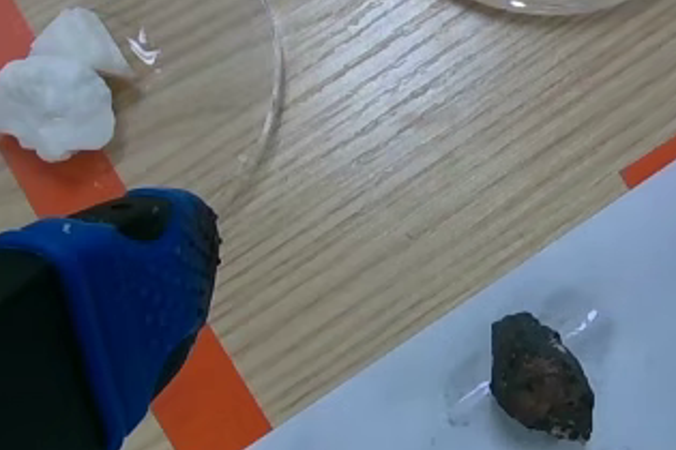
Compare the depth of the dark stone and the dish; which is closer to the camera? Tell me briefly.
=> The dark stone.
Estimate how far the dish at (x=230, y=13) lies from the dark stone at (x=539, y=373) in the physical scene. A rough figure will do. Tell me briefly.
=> Around 0.11 meters, point to point.
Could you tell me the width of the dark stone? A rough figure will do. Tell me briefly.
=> The dark stone: about 0.02 meters.
